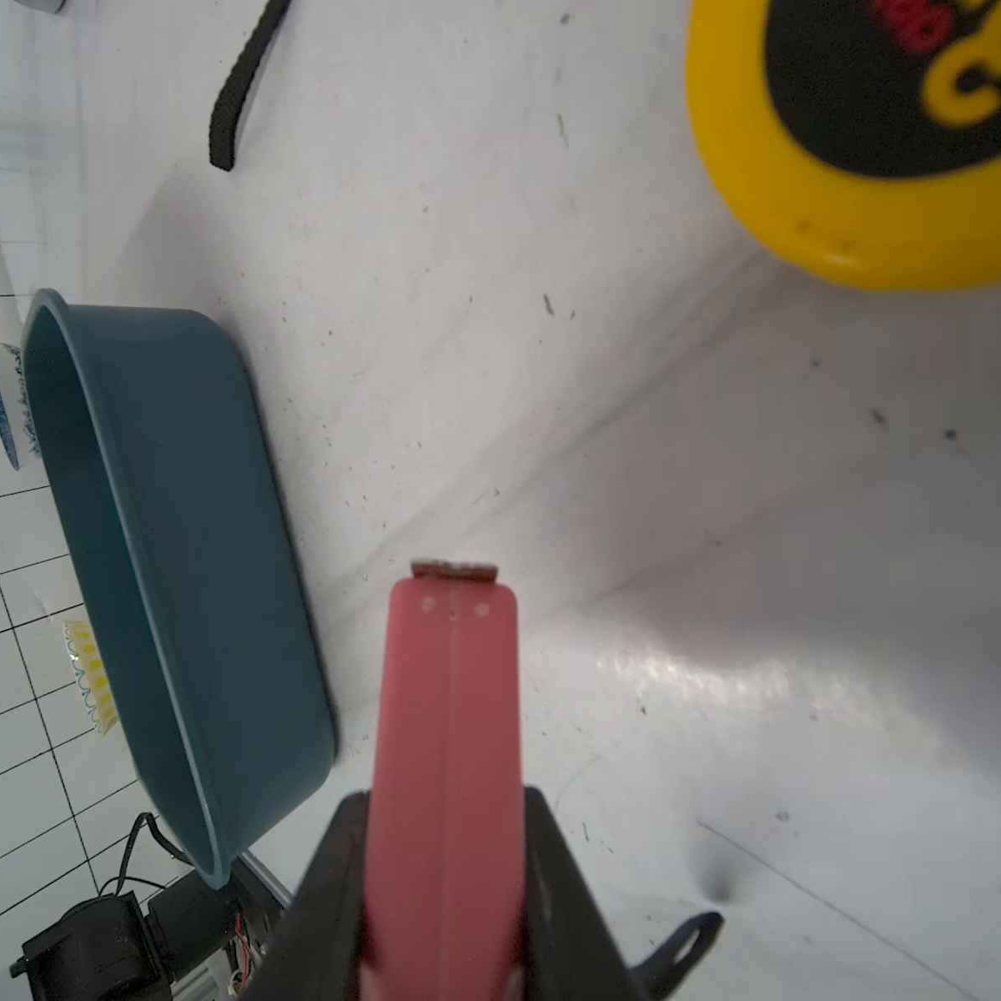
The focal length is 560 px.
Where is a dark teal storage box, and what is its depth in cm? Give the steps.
Location: (142, 404)
Endpoints: (117, 308), (253, 840)
Size in pixels = sqrt((253 - 117)**2 + (840 - 308)**2) = 549 px
Actual size ~ 20.4 cm
Depth = focal length * actual size / size in pixels = 560 * 20.4 / 549 = 20.8 cm
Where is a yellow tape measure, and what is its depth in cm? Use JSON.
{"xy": [932, 143], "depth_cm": 5.8}
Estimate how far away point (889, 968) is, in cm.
10.6
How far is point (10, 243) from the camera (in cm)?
60.1
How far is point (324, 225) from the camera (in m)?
0.180
